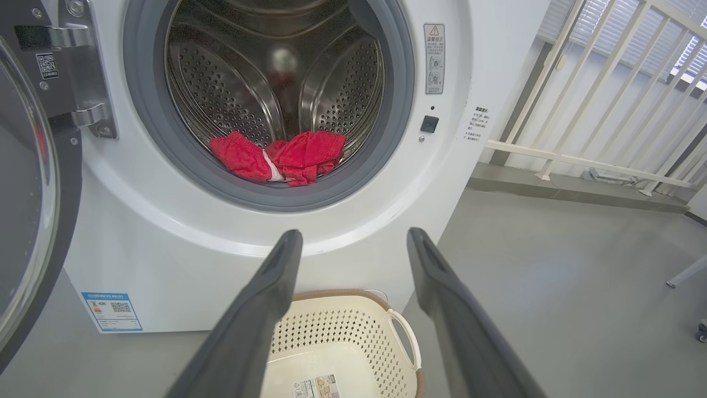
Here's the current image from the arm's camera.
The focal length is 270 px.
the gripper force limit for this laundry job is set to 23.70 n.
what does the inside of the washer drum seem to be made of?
it looks like it's made of shiny metal with small holes in it.
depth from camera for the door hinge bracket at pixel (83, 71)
About 249 millimeters from the camera.
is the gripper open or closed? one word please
open
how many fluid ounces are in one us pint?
16 fluid ounces
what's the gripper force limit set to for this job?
the gripper force limit is set to 23.70 n.
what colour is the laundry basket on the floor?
cream or off-white
